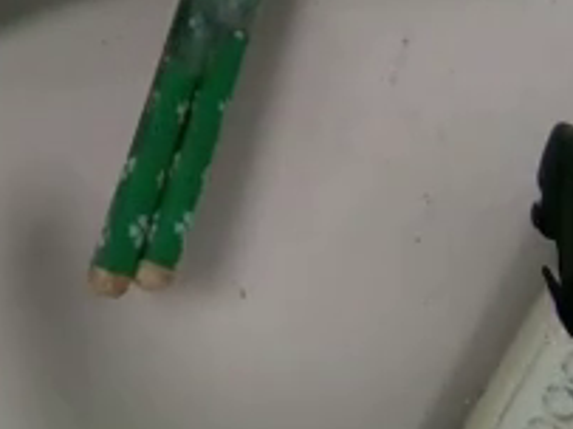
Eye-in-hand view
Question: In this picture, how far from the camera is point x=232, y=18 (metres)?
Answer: 0.16 m.

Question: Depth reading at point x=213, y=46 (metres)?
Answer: 0.16 m.

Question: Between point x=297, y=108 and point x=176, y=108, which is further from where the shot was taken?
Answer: Point x=297, y=108.

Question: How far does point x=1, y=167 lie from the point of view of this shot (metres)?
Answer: 0.18 m.

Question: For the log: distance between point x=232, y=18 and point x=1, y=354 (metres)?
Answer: 0.08 m.

